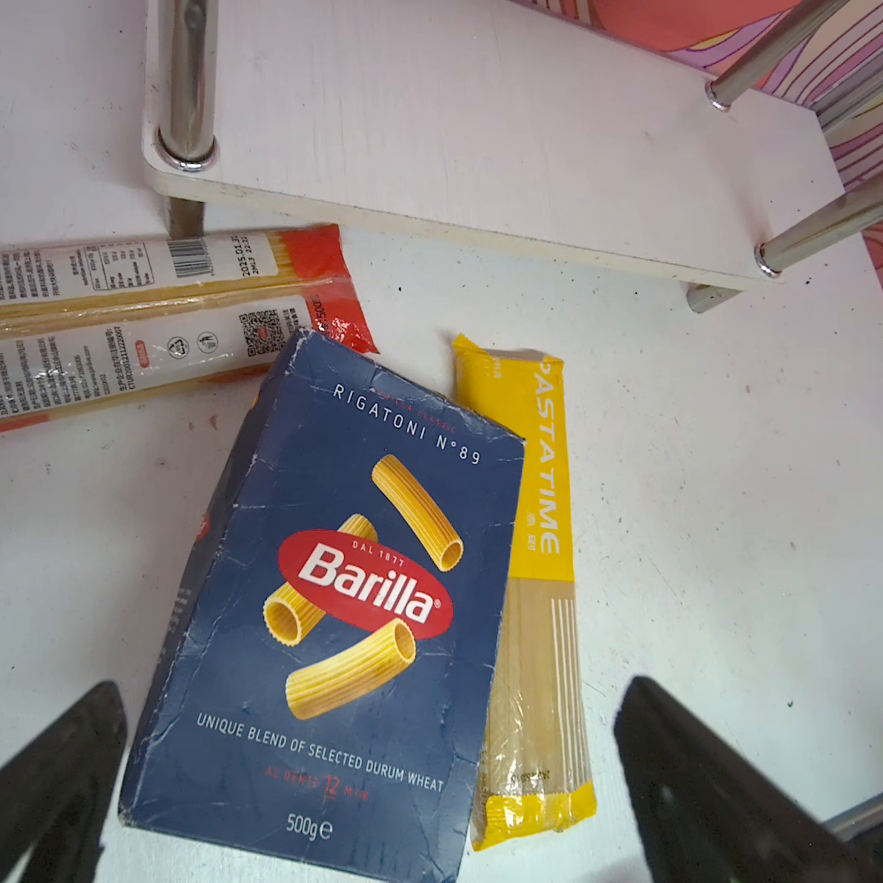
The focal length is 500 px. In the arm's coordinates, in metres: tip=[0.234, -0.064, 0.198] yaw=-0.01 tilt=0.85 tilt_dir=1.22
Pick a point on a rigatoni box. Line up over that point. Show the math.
Rigatoni box: at (345, 609)
Where the gripper would land: (258, 661)
Gap right in the image: about 0.037 m
Gap up in the image: about 0.018 m
Image right, in the arm's axes = (cos(yaw), sin(yaw)) = (cos(-0.01), sin(-0.01)) = (1.000, -0.010)
Image up, in the arm's axes = (-sin(yaw), cos(yaw)) = (0.010, 1.000)
Move = gap right * image right + gap up * image up = 0.037 * (1.000, -0.010) + 0.018 * (0.010, 1.000) = (0.037, 0.018) m
New position = tip + move = (0.234, -0.064) + (0.037, 0.018) = (0.271, -0.046) m
Length of the move = sqrt(0.037^2 + 0.018^2) = 0.041 m
Lined up before moving (within 0.02 m)? 0.041 >= 0.02, so no
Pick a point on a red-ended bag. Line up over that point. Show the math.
Red-ended bag: at (20, 339)
Where the gripper would land: (258, 661)
Gap right in the image: about -0.113 m
Gap up in the image: about 0.132 m
Image right, in the arm's axes = (cos(yaw), sin(yaw)) = (cos(-0.01), sin(-0.01)) = (1.000, -0.010)
Image up, in the arm's axes = (-sin(yaw), cos(yaw)) = (0.010, 1.000)
Move = gap right * image right + gap up * image up = -0.113 * (1.000, -0.010) + 0.132 * (0.010, 1.000) = (-0.112, 0.133) m
New position = tip + move = (0.234, -0.064) + (-0.112, 0.133) = (0.122, 0.069) m
Length of the move = sqrt((-0.112)^2 + 0.133^2) = 0.174 m
Lined up before moving (within 0.02 m)? 0.174 >= 0.02, so no
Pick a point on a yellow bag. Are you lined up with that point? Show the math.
Yellow bag: at (539, 569)
Where the gripper would land: (258, 661)
Gap right in the image: about 0.177 m
Gap up in the image: about 0.040 m
Image right, in the arm's axes = (cos(yaw), sin(yaw)) = (cos(-0.01), sin(-0.01)) = (1.000, -0.010)
Image up, in the arm's axes = (-sin(yaw), cos(yaw)) = (0.010, 1.000)
Move = gap right * image right + gap up * image up = 0.177 * (1.000, -0.010) + 0.040 * (0.010, 1.000) = (0.177, 0.038) m
New position = tip + move = (0.234, -0.064) + (0.177, 0.038) = (0.411, -0.026) m
Length of the move = sqrt(0.177^2 + 0.038^2) = 0.181 m
Lined up (within 0.02 m)? 0.181 >= 0.02, so no
